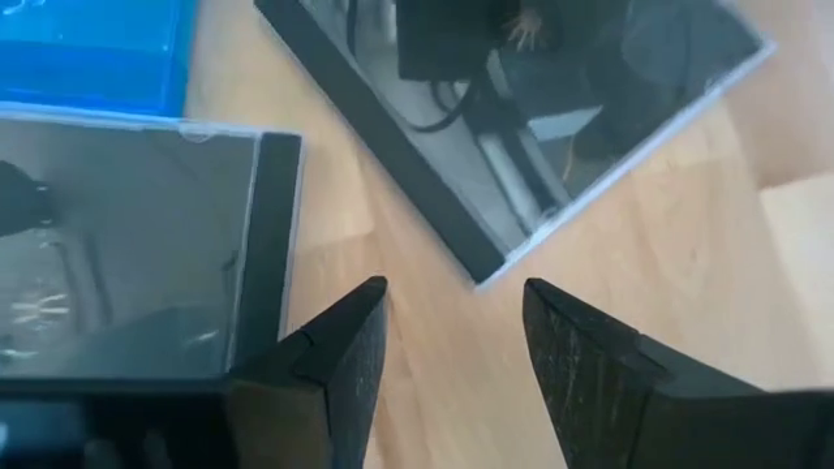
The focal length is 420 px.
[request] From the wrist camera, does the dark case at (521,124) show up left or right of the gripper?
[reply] That's right.
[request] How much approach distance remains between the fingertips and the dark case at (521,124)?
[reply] 6.2 centimetres or so.
